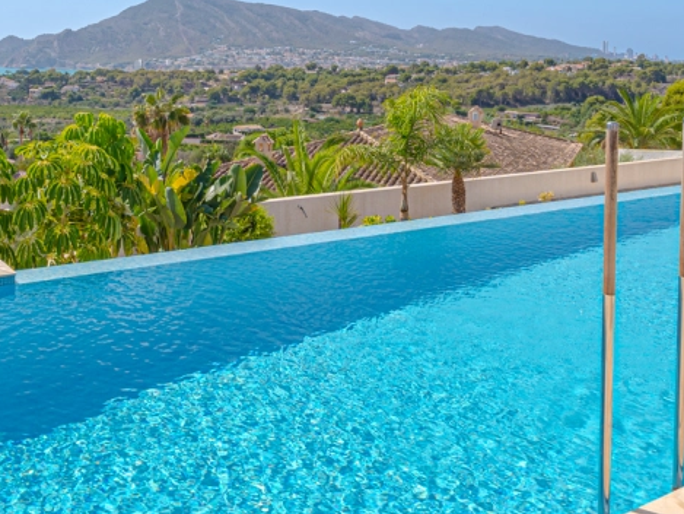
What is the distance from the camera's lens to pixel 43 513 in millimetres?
3850

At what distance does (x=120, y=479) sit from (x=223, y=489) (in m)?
0.55

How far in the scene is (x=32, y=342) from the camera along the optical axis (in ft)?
19.4

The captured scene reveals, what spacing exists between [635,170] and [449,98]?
434 centimetres

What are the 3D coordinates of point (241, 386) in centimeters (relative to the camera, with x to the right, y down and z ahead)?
(-70, 86, 546)

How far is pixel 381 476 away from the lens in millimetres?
4389

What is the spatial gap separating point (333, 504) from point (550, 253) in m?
6.33

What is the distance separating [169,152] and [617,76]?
30.1 metres

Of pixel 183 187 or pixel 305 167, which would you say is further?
pixel 305 167

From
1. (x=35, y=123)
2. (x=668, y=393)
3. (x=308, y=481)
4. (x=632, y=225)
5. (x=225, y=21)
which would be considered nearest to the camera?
(x=308, y=481)

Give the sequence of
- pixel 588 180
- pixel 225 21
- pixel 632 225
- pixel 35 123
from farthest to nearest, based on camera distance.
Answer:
1. pixel 225 21
2. pixel 588 180
3. pixel 632 225
4. pixel 35 123

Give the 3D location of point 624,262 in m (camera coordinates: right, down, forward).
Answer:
(3.11, 0.02, 9.39)

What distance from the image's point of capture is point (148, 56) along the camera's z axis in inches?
2637

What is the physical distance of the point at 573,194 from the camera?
552 inches

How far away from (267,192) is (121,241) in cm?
273

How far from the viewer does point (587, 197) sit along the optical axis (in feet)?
45.3

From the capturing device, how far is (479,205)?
12.7m

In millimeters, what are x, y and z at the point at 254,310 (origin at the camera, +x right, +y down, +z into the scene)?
(-789, 448, 6991)

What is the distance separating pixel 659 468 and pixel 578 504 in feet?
2.25

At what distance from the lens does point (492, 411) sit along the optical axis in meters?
5.30

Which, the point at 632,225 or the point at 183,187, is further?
the point at 632,225

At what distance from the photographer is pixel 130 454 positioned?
444 cm

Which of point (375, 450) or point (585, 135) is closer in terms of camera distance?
point (375, 450)
